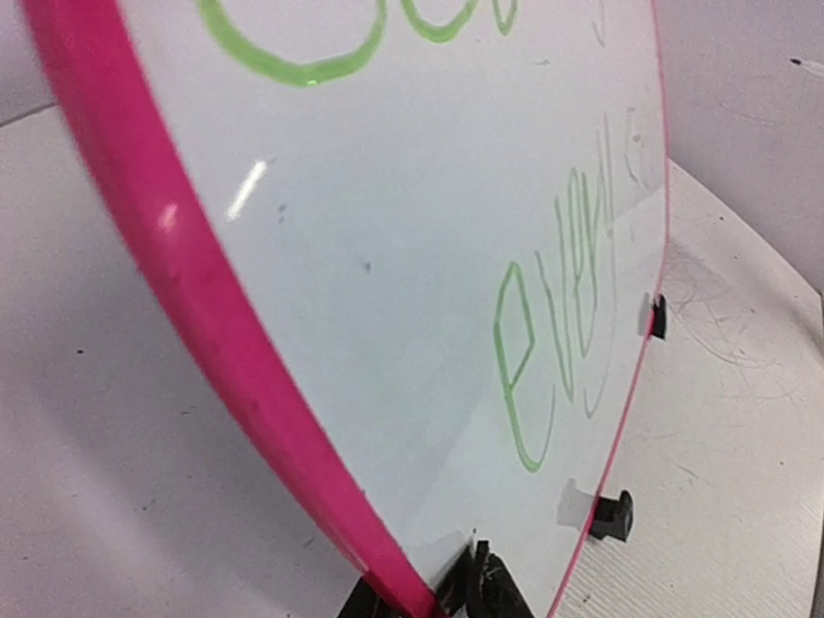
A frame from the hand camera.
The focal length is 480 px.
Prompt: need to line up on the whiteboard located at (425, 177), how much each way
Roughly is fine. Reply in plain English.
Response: Relative to where the gripper currently aims, the whiteboard lies 2 mm left and 78 mm up.

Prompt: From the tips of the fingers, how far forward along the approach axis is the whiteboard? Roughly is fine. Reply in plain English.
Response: The approach depth from the fingertips to the whiteboard is about 10 mm.

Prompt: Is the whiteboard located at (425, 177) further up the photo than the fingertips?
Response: Yes.

